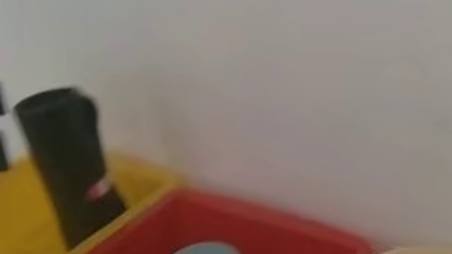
longest extent of the garbage bag (m)	0.11
the garbage bag width across (m)	0.05
depth reading for the small red-and-white sticker (m)	0.45
